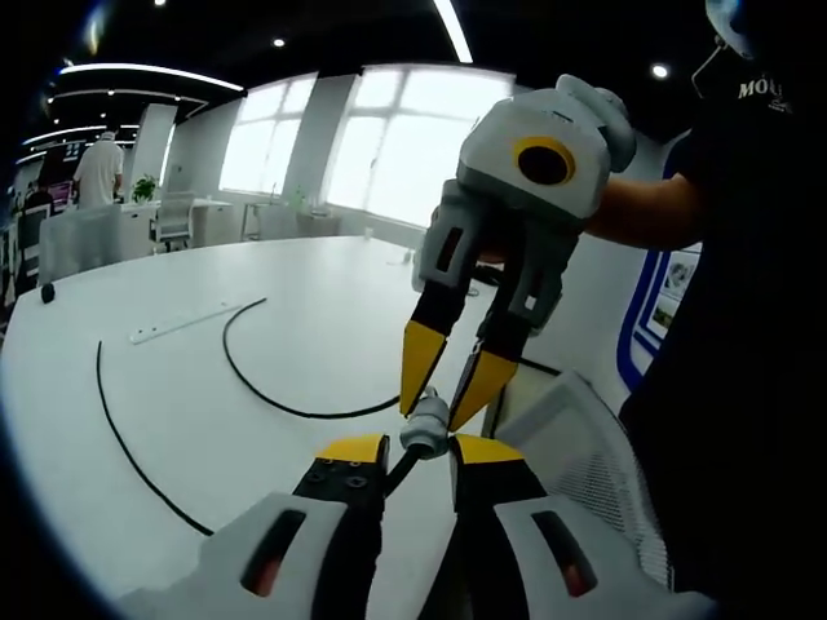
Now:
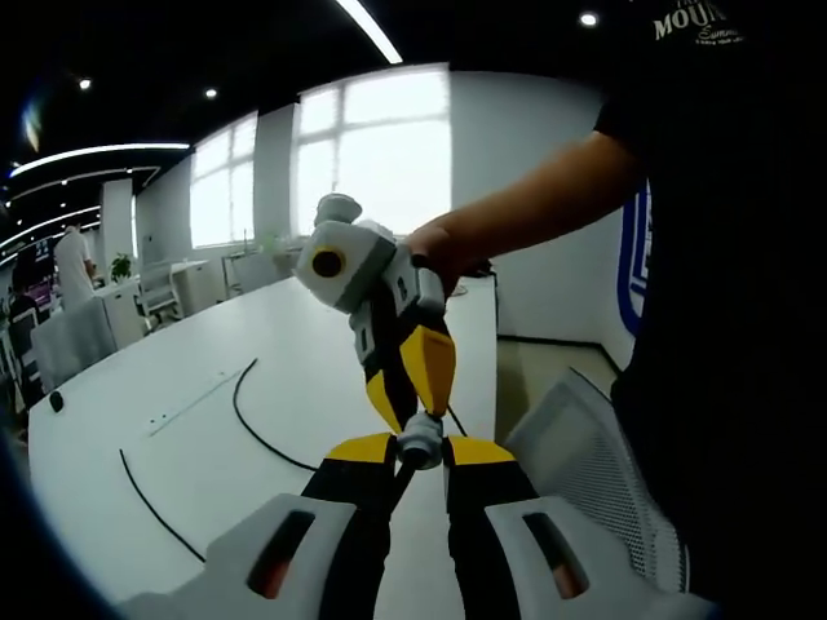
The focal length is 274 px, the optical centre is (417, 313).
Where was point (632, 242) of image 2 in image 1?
[645, 294]
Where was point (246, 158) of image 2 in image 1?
[294, 115]
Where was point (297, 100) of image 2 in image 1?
[360, 72]
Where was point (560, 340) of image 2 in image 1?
[551, 370]
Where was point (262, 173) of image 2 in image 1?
[306, 134]
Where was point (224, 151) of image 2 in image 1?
[274, 103]
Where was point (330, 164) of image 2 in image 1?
[375, 142]
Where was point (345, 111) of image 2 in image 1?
[403, 95]
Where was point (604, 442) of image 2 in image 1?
[597, 447]
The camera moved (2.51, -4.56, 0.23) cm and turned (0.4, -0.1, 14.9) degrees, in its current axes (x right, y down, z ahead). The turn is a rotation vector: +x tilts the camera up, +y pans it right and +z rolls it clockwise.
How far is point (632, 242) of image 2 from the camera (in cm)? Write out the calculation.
Match in image 1: (645, 294)
Lens distortion: too large to triangulate
Depth by eye ≈ 166.4 cm
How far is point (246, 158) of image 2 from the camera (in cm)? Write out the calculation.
Match in image 1: (294, 115)
Lens distortion: too large to triangulate
Depth by eye ≈ 277.0 cm
